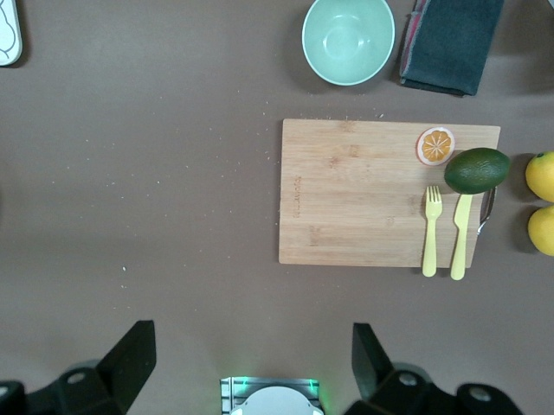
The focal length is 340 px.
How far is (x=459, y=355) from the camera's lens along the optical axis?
0.636 meters

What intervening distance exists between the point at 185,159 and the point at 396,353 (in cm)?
52.6

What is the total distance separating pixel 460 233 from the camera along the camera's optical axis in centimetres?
54.3

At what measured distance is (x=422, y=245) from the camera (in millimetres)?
554

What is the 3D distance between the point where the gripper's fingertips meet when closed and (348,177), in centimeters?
39.2

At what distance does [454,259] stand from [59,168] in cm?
66.7

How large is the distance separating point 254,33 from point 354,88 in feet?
0.543

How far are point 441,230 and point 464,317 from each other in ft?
0.636

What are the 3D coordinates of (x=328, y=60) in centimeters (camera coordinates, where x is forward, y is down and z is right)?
(47.2, -21.0, 7.0)

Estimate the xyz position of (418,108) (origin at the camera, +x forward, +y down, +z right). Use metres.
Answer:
(0.505, -0.153, 0.211)

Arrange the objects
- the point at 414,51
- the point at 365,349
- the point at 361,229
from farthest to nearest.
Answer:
the point at 361,229 → the point at 414,51 → the point at 365,349

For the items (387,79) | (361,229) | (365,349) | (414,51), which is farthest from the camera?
(361,229)

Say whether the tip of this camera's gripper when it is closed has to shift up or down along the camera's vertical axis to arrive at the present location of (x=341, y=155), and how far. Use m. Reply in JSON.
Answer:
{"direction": "up", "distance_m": 0.142}

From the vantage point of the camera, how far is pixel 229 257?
0.582 m

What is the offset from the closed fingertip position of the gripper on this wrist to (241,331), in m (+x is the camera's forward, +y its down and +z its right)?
(0.462, 0.170, -0.061)

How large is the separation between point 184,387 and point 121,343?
0.635 m

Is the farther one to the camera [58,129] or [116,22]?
[58,129]

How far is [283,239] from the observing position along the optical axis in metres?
0.555

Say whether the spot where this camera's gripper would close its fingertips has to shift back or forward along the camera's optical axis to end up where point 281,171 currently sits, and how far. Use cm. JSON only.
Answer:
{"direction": "forward", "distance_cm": 35.7}

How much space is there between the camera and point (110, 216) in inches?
22.13

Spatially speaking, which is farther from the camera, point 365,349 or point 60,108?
point 60,108

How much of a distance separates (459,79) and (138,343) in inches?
20.44

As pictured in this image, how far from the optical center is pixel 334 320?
616 millimetres

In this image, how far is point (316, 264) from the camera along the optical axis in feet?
1.860

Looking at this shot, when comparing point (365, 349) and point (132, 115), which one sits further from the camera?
point (132, 115)

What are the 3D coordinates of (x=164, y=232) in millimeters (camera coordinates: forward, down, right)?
(569, 40, -196)

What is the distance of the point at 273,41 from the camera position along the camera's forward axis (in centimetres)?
48.1
